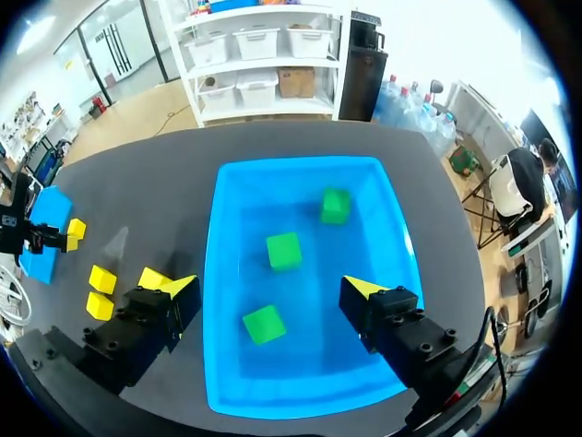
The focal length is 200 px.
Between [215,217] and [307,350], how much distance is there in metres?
0.160

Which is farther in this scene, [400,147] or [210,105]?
[210,105]

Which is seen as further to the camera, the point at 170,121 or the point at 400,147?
the point at 170,121

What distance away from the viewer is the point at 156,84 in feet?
6.825

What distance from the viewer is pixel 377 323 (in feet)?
0.232

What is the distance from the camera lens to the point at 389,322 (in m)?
0.064

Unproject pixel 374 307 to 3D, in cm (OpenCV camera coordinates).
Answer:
(3.8, 4.0, 7.5)

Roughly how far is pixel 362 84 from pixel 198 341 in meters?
1.652

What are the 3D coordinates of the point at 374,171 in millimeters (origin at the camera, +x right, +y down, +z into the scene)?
(88, -49, 188)

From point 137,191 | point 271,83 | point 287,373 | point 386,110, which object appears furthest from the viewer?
point 386,110

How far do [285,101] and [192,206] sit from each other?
4.619ft

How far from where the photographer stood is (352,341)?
0.168m

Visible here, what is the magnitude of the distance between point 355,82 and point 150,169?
147.6 cm

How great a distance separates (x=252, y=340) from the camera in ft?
0.554

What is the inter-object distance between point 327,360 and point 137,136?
2.402 meters

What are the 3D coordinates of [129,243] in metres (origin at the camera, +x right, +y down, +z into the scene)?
(-0.237, 0.041, 0.214)

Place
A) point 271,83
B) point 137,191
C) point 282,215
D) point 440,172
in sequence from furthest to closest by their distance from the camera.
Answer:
1. point 271,83
2. point 440,172
3. point 137,191
4. point 282,215

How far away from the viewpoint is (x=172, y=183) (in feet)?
0.863

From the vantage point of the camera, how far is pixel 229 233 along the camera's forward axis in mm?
183

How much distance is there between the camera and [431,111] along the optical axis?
3.158 ft

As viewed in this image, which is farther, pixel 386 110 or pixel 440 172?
pixel 386 110

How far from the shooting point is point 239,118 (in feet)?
4.641

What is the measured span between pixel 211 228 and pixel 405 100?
1501mm
